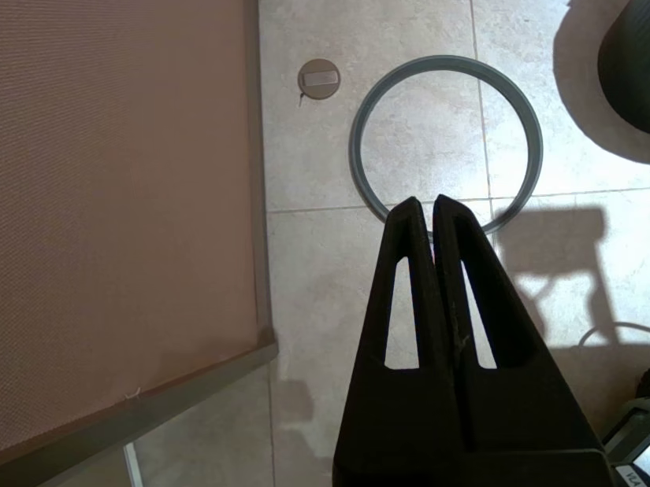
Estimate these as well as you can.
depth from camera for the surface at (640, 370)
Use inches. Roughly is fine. 25
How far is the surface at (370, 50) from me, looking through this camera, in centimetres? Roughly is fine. 72
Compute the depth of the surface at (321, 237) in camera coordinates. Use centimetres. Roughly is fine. 69
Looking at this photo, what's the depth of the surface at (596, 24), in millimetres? 691
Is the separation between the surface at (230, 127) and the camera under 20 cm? No
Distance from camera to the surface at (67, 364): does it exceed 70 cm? No
